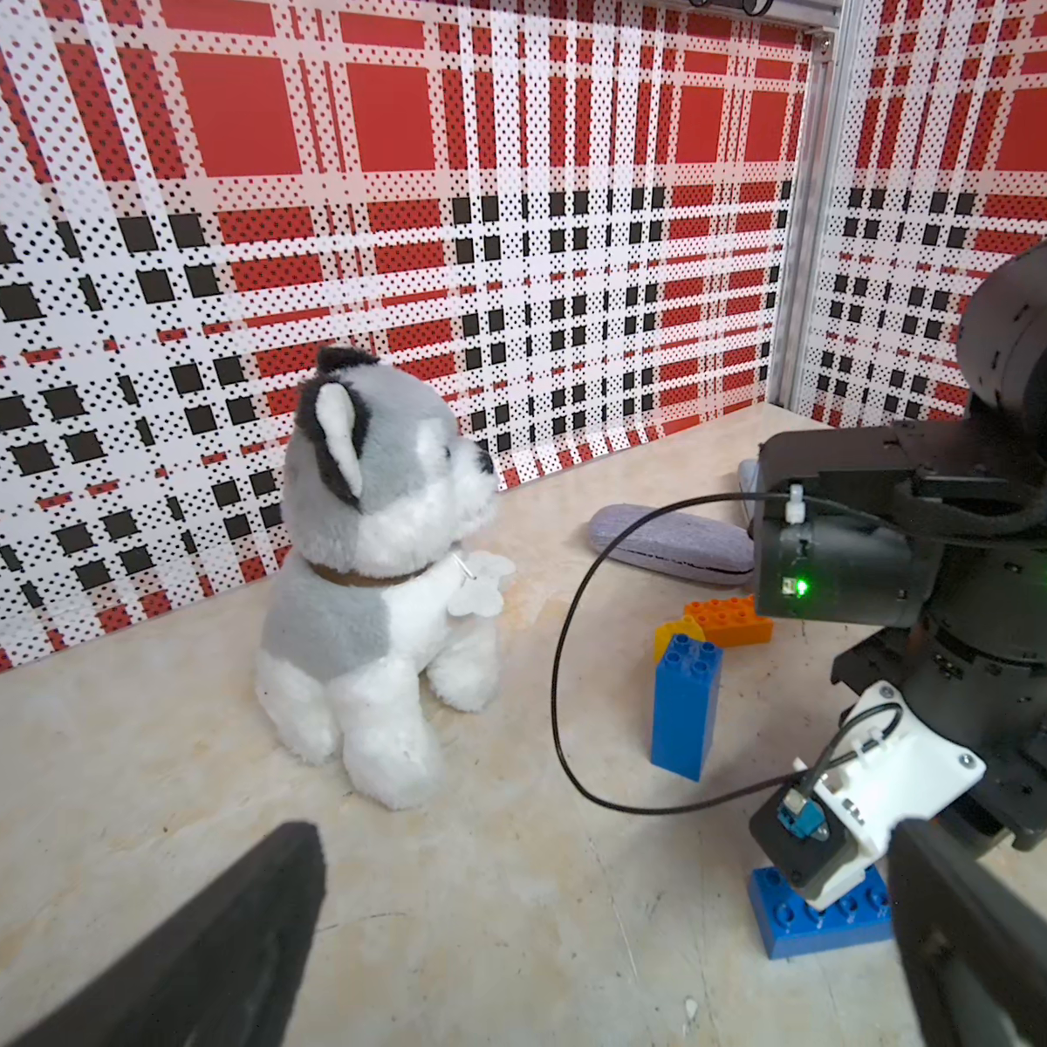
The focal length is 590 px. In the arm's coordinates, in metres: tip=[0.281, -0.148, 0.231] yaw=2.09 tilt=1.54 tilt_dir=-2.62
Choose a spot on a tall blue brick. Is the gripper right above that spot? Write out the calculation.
Tall blue brick: at (686, 708)
Going straight down, the gripper lands: below the image
Error right in the image ≈ 0.050 m
Error up in the image ≈ 0.189 m
Image right, in the arm's axes = (cos(yaw), sin(yaw)) = (cos(2.09), sin(2.09)) = (-0.496, 0.868)
Image up, in the arm's axes = (-sin(yaw), cos(yaw)) = (-0.868, -0.496)
Move = error right × image right + error up × image up = 0.050 × (-0.496, 0.868) + 0.189 × (-0.868, -0.496) = (-0.189, -0.050) m
Goal = tip + move = (0.281, -0.148) + (-0.189, -0.050) = (0.092, -0.198) m
Distance to move = √((-0.189)² + (-0.050)²) = 0.196 m
Lined up (within 0.02 m)? 0.196 ≥ 0.02, so no
